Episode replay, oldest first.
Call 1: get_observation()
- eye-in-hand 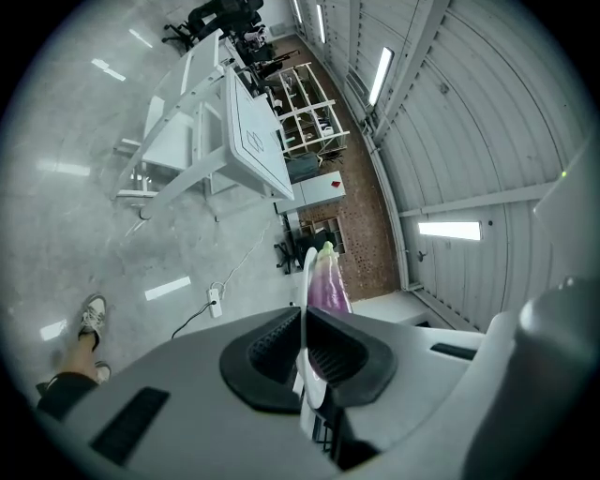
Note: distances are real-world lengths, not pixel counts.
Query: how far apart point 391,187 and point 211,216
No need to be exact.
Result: Around 3.9 m.
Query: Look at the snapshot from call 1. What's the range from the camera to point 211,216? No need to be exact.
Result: Around 1.2 m.
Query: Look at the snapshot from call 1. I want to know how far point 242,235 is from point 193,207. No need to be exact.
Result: Around 0.7 m.
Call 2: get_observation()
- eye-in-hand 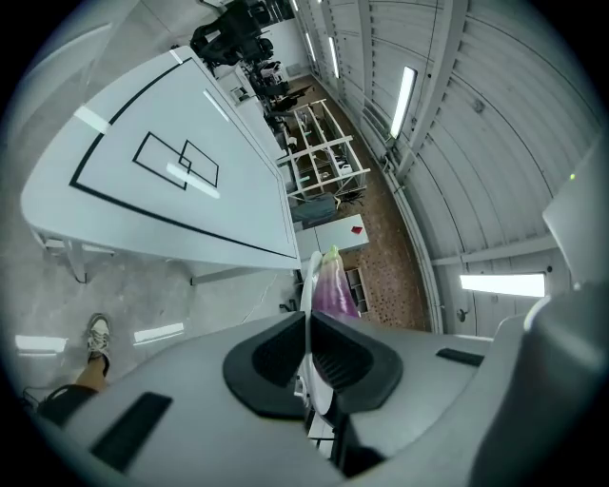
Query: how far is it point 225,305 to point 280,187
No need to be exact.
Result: Around 1.0 m.
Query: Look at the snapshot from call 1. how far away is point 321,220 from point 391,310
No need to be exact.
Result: Around 2.6 m.
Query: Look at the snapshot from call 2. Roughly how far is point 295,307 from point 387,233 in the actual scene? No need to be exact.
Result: Around 2.4 m.
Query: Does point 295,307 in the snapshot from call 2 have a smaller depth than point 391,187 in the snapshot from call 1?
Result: Yep.
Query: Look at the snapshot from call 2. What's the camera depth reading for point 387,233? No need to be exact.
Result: Around 2.8 m.
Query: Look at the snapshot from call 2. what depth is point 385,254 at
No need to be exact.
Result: Around 2.7 m.
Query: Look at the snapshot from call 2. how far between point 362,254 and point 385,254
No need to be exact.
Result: Around 0.5 m.
